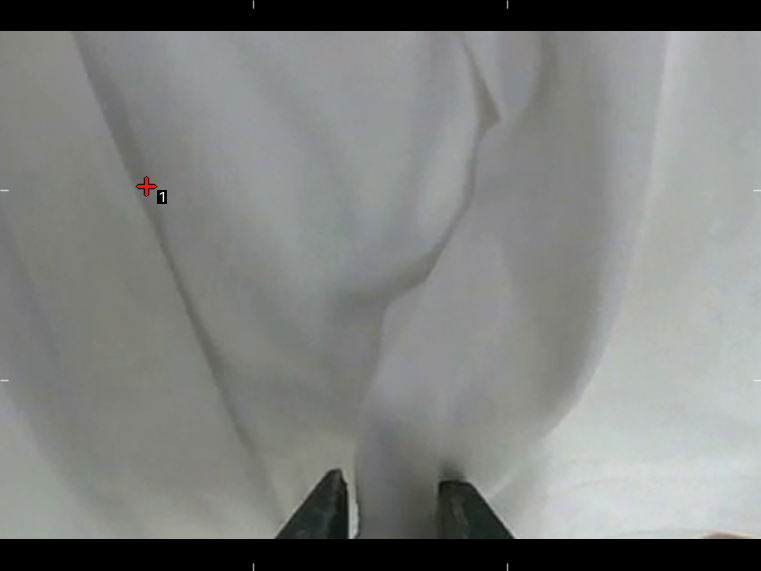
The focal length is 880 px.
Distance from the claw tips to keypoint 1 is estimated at 0.06 m.
